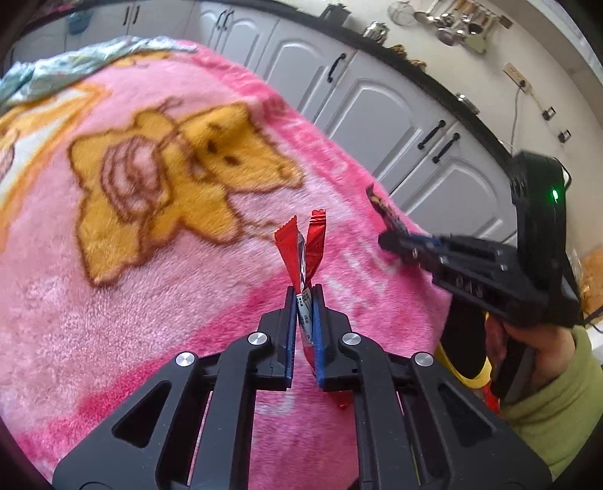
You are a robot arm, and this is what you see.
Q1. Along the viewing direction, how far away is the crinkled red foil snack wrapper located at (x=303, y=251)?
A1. approximately 0.112 m

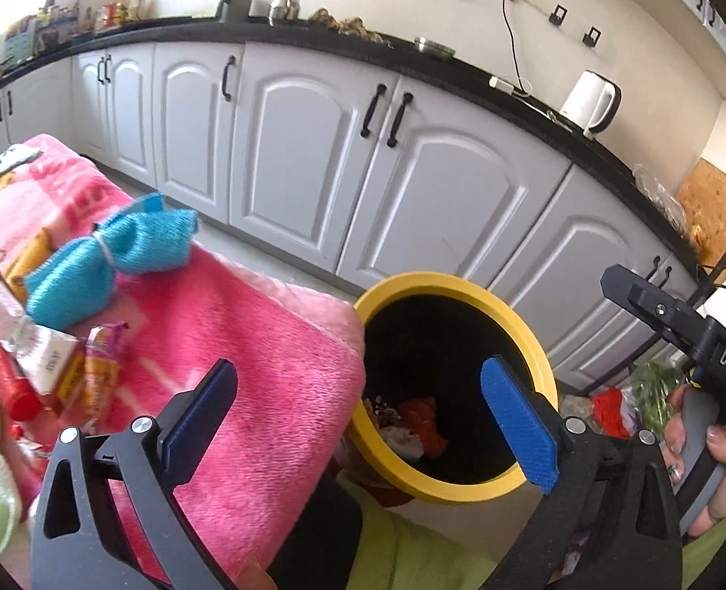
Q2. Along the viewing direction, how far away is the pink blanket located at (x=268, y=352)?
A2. approximately 0.192 m

